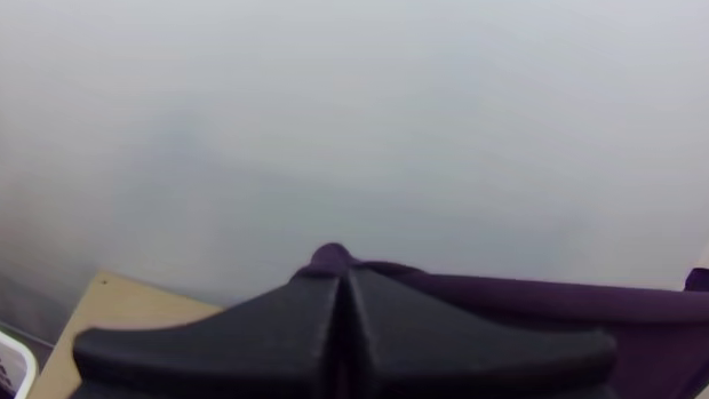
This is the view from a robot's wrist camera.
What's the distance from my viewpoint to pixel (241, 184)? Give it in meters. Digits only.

0.558

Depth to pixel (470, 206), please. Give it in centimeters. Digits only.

62.4

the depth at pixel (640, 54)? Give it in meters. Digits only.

0.509

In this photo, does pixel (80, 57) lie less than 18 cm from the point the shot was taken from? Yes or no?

no

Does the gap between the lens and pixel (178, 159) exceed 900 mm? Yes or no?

no

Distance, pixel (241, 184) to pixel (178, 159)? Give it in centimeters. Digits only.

10.0

